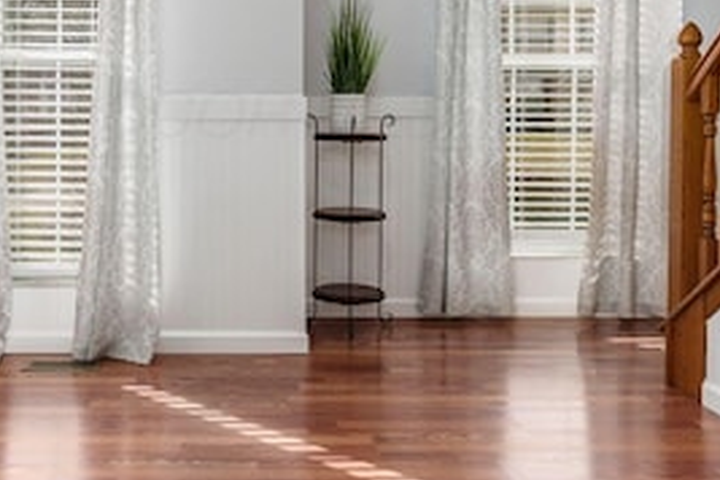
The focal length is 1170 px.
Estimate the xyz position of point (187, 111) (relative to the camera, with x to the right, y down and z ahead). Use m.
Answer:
(-0.72, -0.53, 4.79)

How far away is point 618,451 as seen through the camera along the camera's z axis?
3.51m

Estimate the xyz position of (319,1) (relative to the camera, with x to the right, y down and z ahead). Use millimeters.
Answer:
(-196, -1156, 5596)

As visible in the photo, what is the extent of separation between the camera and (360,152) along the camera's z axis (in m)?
5.65

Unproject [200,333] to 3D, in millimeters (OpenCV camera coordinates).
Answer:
(-664, 382, 4891)

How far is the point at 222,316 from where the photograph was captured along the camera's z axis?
490 centimetres

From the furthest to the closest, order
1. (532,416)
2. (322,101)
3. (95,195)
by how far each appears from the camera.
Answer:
1. (322,101)
2. (95,195)
3. (532,416)

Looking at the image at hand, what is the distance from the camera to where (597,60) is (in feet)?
18.5

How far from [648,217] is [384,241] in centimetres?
126

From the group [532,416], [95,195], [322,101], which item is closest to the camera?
[532,416]

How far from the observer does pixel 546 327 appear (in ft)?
18.2

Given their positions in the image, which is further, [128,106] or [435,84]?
[435,84]

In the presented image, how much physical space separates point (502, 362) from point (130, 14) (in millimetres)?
2021

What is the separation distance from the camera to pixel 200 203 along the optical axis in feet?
15.9

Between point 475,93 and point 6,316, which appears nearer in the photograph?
point 6,316

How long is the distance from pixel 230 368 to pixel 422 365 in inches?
29.3

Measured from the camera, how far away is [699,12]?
5.78m

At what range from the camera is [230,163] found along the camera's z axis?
4850 mm

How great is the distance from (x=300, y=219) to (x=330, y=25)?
1.19m

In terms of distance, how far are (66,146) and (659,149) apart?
2.77 meters

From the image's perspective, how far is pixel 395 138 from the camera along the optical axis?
569 cm

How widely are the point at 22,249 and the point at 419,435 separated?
2031 mm
